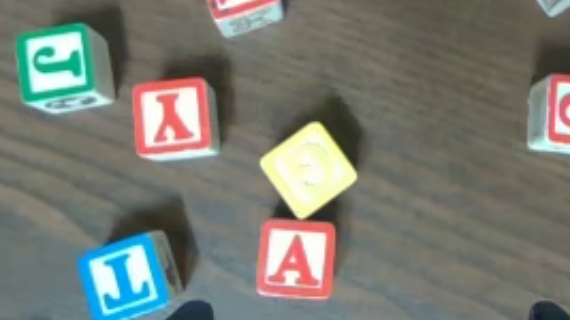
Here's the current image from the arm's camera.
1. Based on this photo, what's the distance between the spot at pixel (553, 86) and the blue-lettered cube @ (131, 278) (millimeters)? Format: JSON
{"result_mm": 191}
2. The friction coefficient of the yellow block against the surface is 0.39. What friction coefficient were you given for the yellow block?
0.39
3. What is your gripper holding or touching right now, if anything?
Nothing.
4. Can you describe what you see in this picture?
Several toy blocks, most with red, blue or green letters and borders and one all yellow, are scattered on a dark wood-grain surface, with two black gripper tips at the bottom edge.
